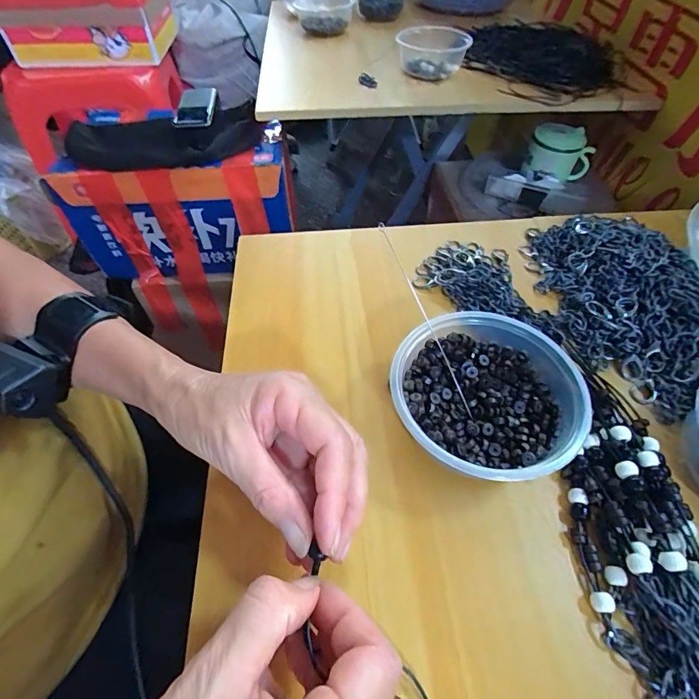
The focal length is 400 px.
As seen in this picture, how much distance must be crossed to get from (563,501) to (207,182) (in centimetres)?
57.8

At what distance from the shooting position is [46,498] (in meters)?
0.266

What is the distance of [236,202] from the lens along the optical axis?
0.606m

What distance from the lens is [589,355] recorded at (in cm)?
29.9

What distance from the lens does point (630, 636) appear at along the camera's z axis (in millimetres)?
199

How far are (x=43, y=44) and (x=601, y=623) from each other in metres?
1.193

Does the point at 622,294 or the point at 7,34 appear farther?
the point at 7,34

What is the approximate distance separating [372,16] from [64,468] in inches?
37.32

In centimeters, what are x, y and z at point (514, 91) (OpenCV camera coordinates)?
(24.4, -38.2, 59.1)

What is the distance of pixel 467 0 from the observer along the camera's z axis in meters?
0.771

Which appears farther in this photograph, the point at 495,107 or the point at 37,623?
the point at 495,107

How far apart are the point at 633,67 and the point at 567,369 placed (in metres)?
0.642

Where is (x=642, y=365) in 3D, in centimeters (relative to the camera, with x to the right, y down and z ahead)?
(21.3, 1.1, 29.0)

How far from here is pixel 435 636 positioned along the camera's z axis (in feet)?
0.662

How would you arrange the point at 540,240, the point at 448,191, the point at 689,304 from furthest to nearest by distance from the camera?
the point at 448,191
the point at 540,240
the point at 689,304

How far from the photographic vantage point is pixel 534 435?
0.239m

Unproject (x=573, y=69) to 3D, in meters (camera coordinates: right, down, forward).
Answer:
(0.342, -0.428, 0.610)

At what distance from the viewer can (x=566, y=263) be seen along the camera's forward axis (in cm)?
34.8

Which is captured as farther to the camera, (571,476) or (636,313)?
(636,313)

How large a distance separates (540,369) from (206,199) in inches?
21.05

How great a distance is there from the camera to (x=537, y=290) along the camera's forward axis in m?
0.345

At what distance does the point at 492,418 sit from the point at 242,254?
10.47 inches

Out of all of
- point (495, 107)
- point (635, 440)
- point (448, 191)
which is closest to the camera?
point (635, 440)
